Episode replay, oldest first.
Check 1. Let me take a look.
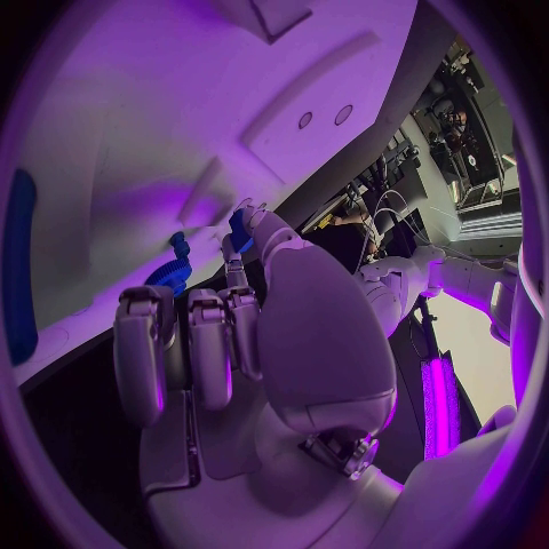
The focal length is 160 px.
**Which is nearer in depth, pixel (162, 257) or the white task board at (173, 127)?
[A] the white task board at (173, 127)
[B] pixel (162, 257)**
[A]

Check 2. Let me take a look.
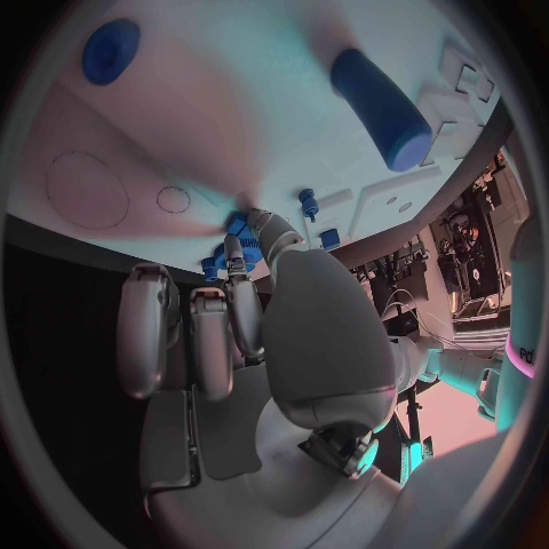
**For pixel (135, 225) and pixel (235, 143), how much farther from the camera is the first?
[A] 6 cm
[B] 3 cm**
[B]

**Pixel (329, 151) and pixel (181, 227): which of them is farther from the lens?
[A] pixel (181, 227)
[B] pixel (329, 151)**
[A]

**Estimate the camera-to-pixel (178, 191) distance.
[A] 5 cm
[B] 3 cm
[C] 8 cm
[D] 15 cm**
[C]

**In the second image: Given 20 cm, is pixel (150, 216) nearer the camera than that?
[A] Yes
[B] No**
[A]

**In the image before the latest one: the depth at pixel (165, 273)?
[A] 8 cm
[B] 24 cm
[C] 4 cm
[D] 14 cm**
[D]

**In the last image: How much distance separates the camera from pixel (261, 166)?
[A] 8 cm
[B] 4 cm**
[A]

